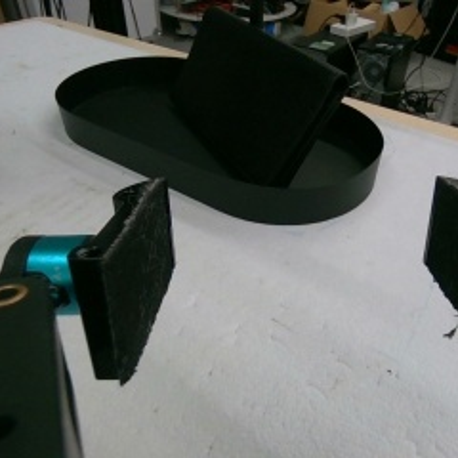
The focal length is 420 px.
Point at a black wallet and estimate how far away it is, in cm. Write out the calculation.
Location: (256, 94)
Edge pixels: (219, 159), (280, 42)
Apparent size = sqrt((280 - 219)^2 + (159 - 42)^2) = 132 px
True size ≈ 9.7 cm
Distance = focal length * true size / apparent size = 420 * 9.7 / 132 = 30.9 cm
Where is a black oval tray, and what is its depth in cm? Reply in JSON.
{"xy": [123, 121], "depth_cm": 38.0}
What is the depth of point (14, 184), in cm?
29.9
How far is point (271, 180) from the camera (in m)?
0.284
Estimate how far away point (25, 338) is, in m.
0.061
